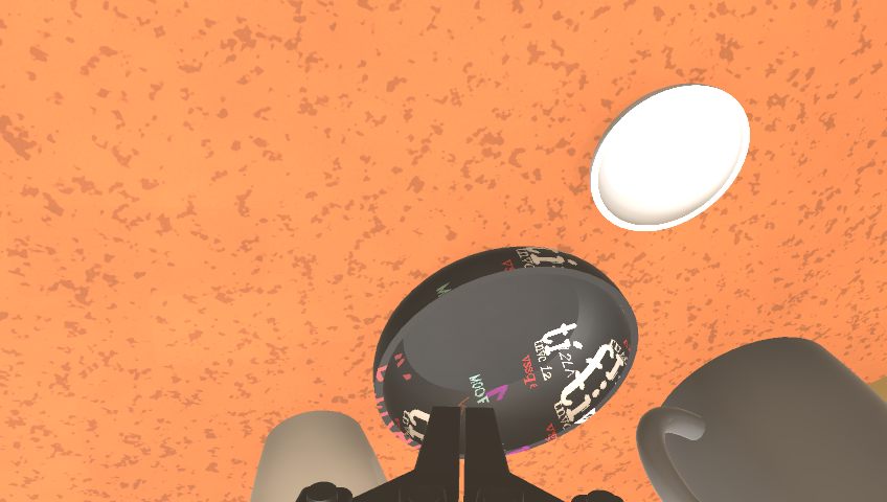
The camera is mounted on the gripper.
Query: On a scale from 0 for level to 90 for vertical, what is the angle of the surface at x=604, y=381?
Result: 85°.
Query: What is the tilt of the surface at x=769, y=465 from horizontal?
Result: 87°.
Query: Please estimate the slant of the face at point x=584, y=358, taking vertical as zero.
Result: 38°.
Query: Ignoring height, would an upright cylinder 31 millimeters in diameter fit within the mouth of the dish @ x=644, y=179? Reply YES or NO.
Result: YES.
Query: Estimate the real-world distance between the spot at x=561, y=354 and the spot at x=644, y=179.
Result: 76 millimeters.
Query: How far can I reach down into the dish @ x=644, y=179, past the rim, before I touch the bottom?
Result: 7 millimeters.
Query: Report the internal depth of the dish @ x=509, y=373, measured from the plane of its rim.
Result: 21 millimeters.
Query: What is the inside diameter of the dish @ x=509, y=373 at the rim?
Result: 84 millimeters.
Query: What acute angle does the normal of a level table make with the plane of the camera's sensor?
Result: 50°.
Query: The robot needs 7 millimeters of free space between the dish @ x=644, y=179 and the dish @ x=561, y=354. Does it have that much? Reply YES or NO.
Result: YES.
